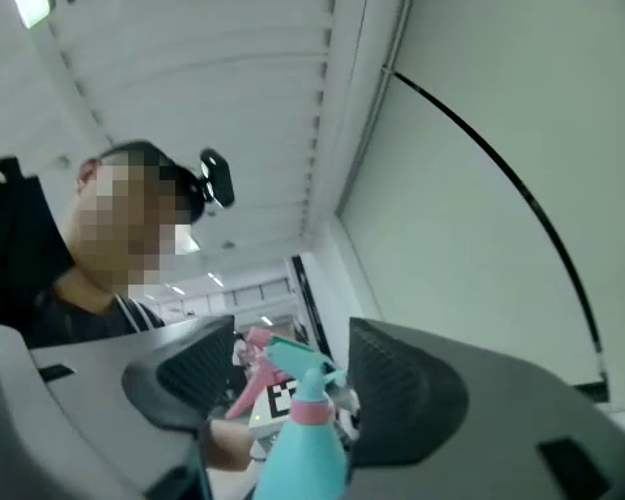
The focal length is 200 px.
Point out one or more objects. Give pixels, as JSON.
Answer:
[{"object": "bottle", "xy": [300, 468]}]

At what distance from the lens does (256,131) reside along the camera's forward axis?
5.123 feet

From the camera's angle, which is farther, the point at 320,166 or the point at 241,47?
the point at 320,166

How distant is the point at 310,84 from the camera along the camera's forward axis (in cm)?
132.1

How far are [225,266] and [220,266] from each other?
0.101 meters

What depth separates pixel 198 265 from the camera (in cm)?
335.8

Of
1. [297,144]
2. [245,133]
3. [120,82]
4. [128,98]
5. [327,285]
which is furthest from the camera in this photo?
[327,285]

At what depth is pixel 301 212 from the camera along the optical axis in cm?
305.0

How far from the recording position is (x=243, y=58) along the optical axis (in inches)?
37.61

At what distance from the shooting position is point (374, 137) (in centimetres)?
154.8

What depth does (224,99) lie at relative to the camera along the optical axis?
1.184 metres

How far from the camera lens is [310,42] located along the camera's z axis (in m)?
1.000

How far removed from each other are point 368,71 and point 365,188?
3.603 ft

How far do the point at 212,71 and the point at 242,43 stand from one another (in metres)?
0.299

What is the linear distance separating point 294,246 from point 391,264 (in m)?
2.200

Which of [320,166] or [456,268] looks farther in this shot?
[320,166]

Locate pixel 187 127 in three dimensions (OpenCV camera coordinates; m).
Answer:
(-1.044, -1.026, 1.257)

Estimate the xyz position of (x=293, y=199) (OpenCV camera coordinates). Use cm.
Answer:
(-25.9, -71.4, 268.5)
